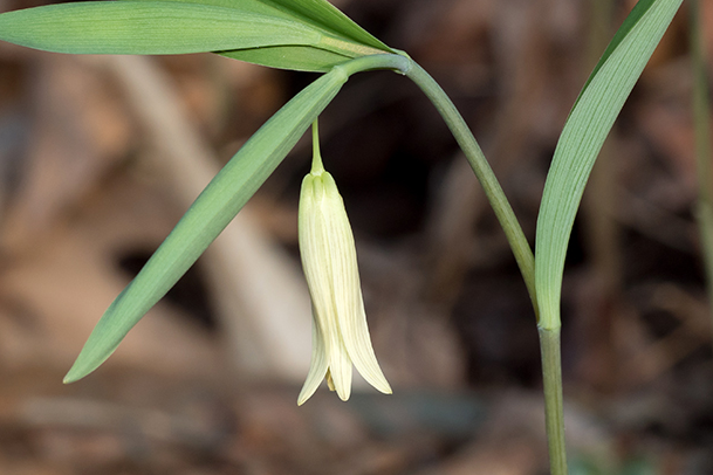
(1) The drooping bell-shaped flower located at (334, 289) is how far from the camera?
[A] 14.2 centimetres
[B] 26.7 centimetres
[C] 7.6 centimetres
[D] 4.0 centimetres
Solution: [A]
(2) Please tell me how long the drooping bell-shaped flower located at (334, 289) is.
[A] 7.6 centimetres
[B] 1.5 centimetres
[C] 2.6 centimetres
[D] 4.5 centimetres
Solution: [C]
